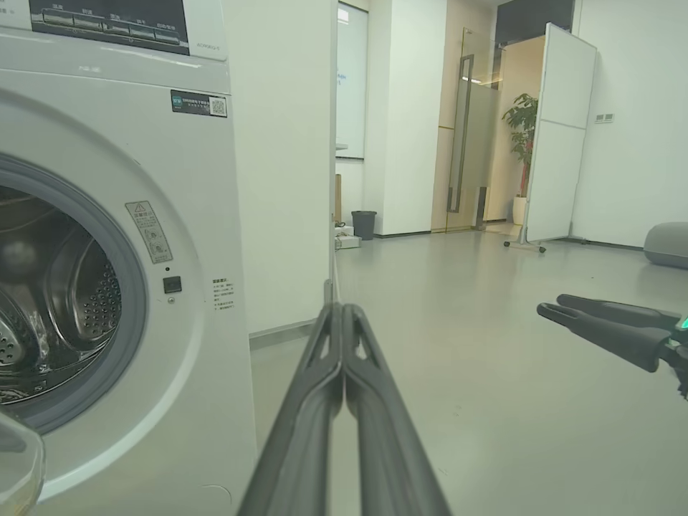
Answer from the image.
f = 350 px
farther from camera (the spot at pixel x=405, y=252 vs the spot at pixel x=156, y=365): The spot at pixel x=405, y=252.
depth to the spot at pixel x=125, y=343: 1.5 ft.
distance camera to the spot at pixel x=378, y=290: 6.8 ft.
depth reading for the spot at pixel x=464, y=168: 13.9 ft.
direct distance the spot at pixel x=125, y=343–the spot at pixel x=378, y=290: 5.6 ft.
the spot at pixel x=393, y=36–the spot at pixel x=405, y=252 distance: 6.6 ft.
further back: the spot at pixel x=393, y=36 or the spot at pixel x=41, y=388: The spot at pixel x=393, y=36.
